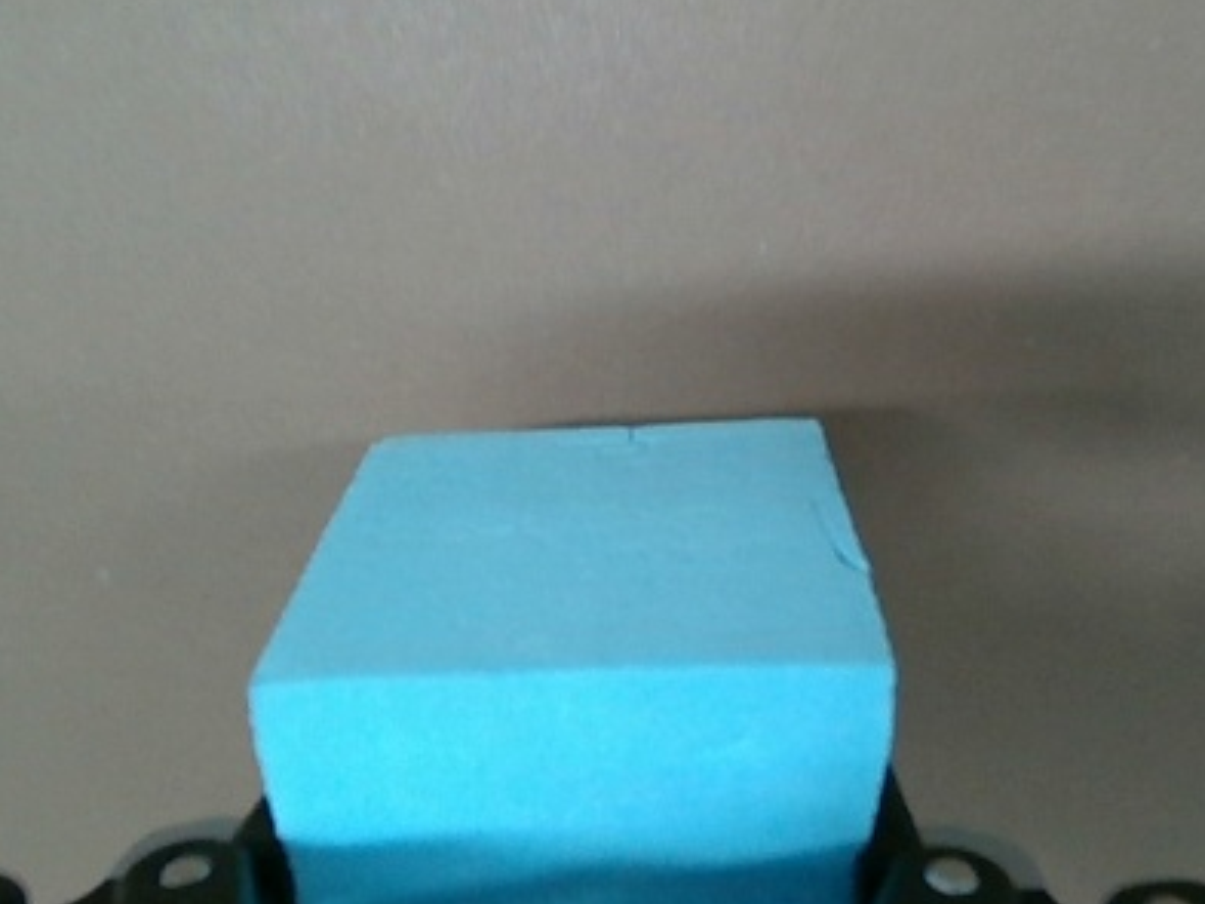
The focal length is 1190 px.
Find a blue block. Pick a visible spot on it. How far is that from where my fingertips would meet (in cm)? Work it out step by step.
Where the fingertips would meet: pixel (607, 761), depth ≈ 16.4 cm
Blue block: pixel (571, 694), depth ≈ 11.0 cm
Forward = object depth - fingertip depth = 11.0 - 16.4 = -5.4 cm
Right of the fingertips ≈ 0.0 cm
Down from the fingertips ≈ -2.6 cm
Distance = √(forward² + right² + down²) = √((-5.4)² + 0.0² + (-2.6)²) = 6.0 cm
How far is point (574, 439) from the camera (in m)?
0.165
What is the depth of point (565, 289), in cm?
20.6
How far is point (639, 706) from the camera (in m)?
0.110
